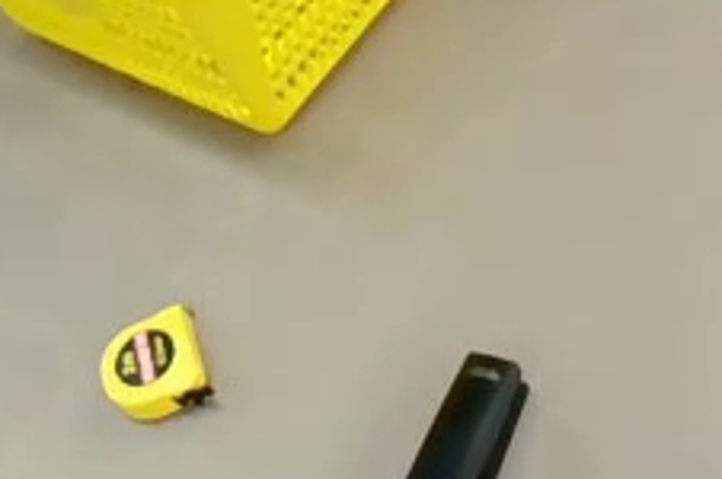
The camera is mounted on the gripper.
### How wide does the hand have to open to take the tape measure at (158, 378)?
Approximately 2.3in

